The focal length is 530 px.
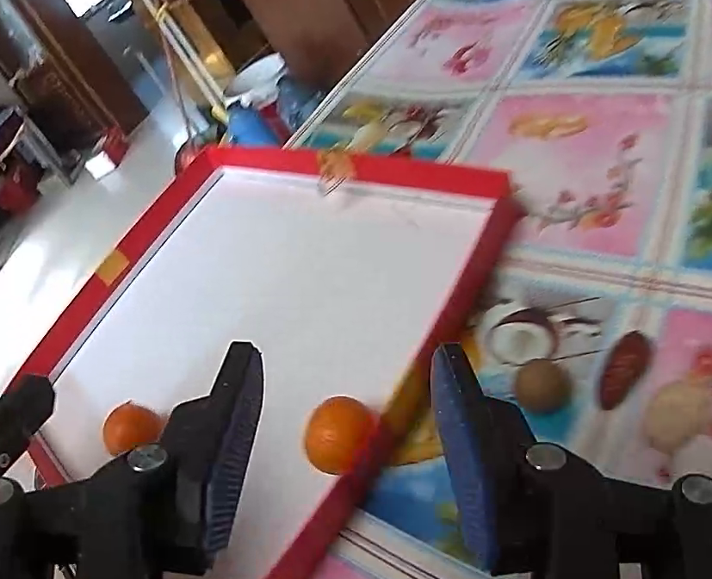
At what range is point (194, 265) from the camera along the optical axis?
0.359 m

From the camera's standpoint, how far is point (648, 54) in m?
0.297

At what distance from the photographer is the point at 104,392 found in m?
0.313

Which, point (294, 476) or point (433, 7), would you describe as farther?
point (433, 7)

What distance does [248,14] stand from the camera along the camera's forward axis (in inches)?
78.82

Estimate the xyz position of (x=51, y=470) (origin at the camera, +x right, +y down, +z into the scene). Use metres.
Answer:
(-0.181, 0.115, 0.270)

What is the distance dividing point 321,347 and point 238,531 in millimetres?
100

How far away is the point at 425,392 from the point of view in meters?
0.223

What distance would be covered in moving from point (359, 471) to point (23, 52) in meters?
4.716

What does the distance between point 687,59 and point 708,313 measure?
198 millimetres

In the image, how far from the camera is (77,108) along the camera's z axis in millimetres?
3387

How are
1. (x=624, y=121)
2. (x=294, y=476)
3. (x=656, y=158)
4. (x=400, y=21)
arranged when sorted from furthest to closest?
(x=400, y=21), (x=624, y=121), (x=656, y=158), (x=294, y=476)

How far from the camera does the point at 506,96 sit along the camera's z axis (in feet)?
1.122

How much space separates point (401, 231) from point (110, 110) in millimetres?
3681

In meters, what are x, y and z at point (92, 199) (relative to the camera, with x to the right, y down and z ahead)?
(-1.585, -0.503, 2.879)

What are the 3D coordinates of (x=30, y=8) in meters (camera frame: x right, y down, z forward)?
(-2.196, -1.803, 2.684)

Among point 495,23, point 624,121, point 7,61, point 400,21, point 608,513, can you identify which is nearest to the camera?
point 608,513

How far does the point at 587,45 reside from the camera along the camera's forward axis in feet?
1.101

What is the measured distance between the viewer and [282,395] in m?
0.257

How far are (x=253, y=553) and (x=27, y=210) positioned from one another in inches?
165.36

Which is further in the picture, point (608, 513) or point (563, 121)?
point (563, 121)

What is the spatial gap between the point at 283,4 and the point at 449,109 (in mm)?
1414

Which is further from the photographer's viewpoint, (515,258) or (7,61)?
(7,61)
